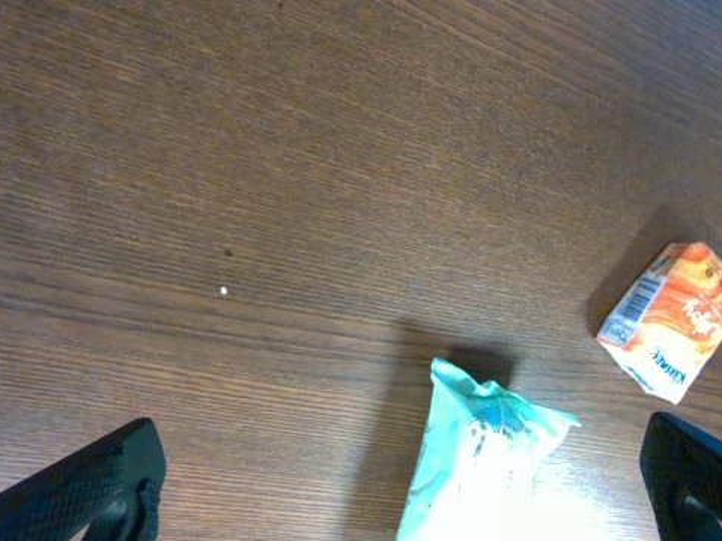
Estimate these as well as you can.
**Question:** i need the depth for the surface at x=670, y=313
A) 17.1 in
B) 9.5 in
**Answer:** B

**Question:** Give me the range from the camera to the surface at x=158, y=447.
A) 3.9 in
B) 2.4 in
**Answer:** A

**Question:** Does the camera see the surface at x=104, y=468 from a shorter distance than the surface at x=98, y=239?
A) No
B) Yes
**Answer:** B

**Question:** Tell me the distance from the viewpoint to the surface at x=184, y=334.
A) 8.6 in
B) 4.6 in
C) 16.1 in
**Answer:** A

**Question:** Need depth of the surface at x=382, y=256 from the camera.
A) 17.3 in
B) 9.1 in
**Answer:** B

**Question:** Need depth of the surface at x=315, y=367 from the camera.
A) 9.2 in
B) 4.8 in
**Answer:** A

